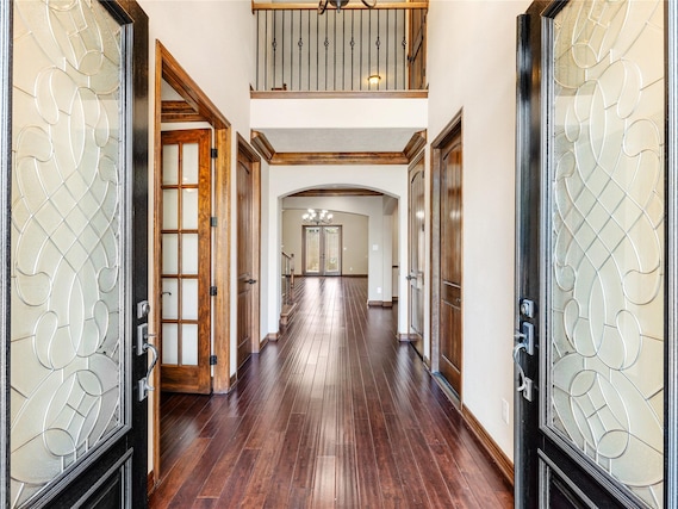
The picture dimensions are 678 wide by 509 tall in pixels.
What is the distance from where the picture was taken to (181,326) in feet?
11.1

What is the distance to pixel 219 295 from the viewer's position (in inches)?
130

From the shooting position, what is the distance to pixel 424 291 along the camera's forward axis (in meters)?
4.28

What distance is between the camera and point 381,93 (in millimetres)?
4115

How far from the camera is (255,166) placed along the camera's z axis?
14.9ft

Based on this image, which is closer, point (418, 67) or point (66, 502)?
point (66, 502)

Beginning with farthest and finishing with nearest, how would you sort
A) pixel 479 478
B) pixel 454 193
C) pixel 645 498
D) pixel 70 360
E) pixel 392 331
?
pixel 392 331
pixel 454 193
pixel 479 478
pixel 70 360
pixel 645 498

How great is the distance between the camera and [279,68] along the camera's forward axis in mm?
7565

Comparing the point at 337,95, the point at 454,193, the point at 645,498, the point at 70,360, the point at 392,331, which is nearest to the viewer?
the point at 645,498

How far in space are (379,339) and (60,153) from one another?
4842 mm

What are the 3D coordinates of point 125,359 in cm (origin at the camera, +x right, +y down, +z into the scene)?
(-79, 39, 136)

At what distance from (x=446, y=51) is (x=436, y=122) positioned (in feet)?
2.02

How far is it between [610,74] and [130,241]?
1.71 m

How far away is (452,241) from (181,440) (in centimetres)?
269

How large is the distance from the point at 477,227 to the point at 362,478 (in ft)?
5.78

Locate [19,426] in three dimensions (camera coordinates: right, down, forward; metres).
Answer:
(-0.87, 0.47, 1.00)

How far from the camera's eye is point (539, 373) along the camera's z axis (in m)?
1.40

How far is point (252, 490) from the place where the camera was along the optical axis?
79.5 inches

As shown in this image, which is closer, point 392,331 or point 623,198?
point 623,198

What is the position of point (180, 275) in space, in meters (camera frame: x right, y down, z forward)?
(-1.44, 0.20, 3.37)

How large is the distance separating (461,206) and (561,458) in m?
2.11

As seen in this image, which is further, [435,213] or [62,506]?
[435,213]

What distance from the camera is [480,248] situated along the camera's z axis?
8.42ft
